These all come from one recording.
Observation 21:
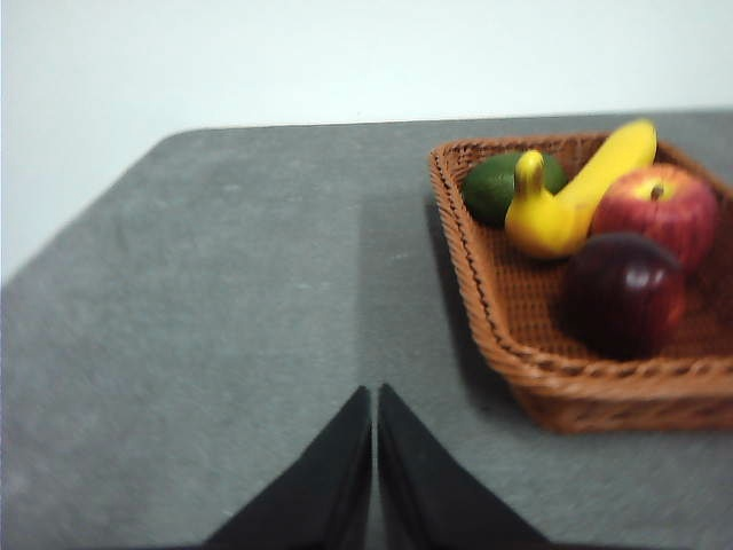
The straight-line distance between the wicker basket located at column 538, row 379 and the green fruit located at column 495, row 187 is 9 inches.
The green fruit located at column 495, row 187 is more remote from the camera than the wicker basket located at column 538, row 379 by 7 inches.
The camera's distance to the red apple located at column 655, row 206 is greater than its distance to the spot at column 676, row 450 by 2 inches.
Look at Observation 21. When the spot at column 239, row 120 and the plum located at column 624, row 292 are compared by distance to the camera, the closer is the plum located at column 624, row 292.
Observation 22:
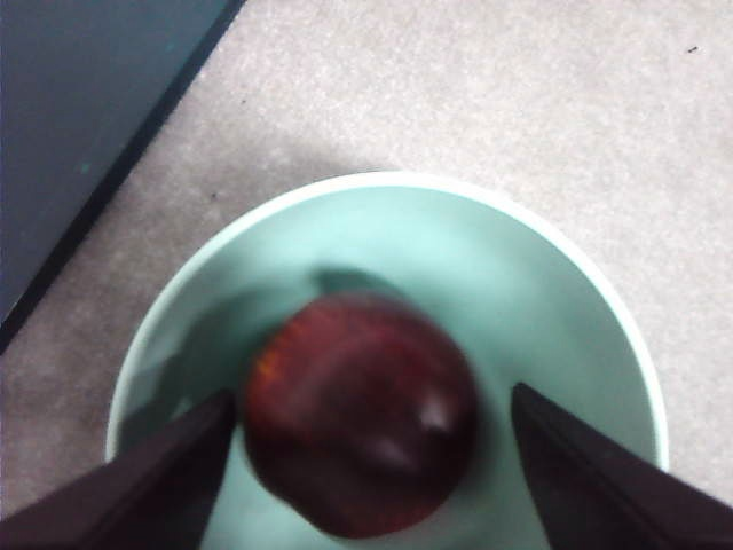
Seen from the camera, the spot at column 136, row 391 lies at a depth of 5 inches.
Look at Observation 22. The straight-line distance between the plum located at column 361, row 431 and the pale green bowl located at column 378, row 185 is 2 inches.
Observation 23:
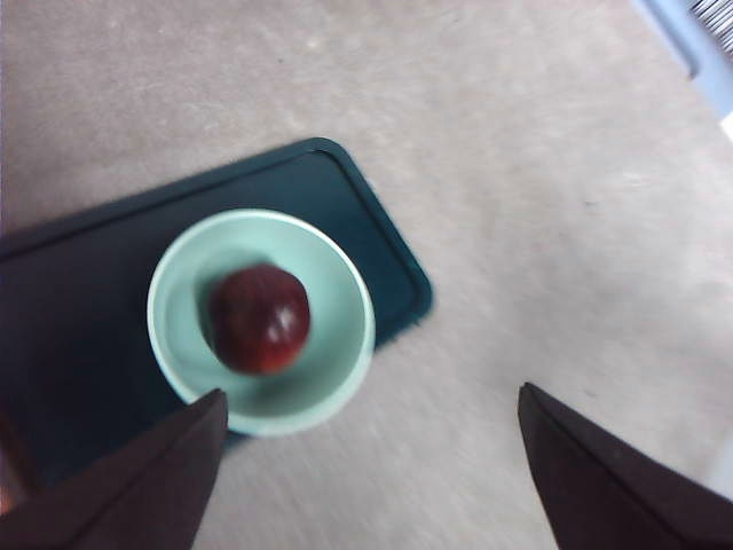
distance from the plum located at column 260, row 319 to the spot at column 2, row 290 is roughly 6 inches
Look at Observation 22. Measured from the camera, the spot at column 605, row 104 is 7 inches away.
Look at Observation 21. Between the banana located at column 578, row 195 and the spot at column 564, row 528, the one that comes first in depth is the spot at column 564, row 528.
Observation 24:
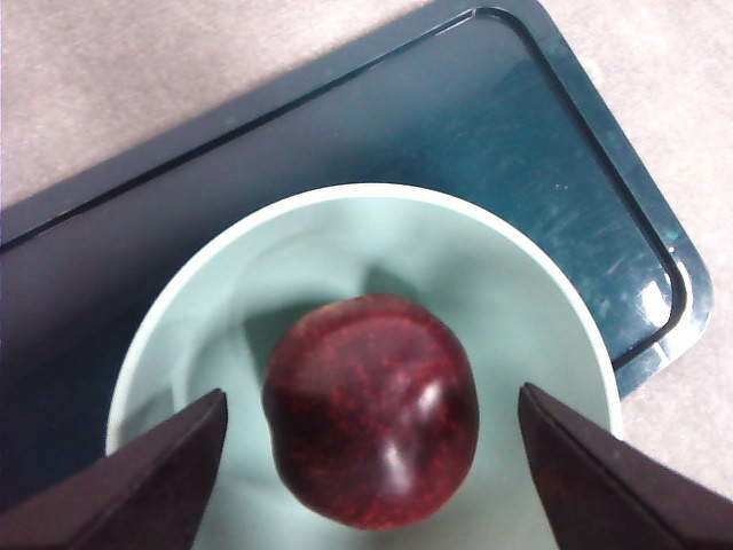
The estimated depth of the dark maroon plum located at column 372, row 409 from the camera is 5 inches.
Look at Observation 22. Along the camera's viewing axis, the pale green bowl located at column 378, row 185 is 5 inches out.
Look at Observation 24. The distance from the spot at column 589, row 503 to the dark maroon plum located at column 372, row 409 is 2 inches.
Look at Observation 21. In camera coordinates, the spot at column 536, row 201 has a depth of 12 inches.
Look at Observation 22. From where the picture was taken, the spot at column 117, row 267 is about 7 inches away.
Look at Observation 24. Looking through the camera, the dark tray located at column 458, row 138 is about 8 inches away.
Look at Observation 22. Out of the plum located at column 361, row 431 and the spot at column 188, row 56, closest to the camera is the plum located at column 361, row 431.
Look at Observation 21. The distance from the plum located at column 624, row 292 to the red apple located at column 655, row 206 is 3 inches.
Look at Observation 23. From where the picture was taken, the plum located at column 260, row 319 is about 11 inches away.
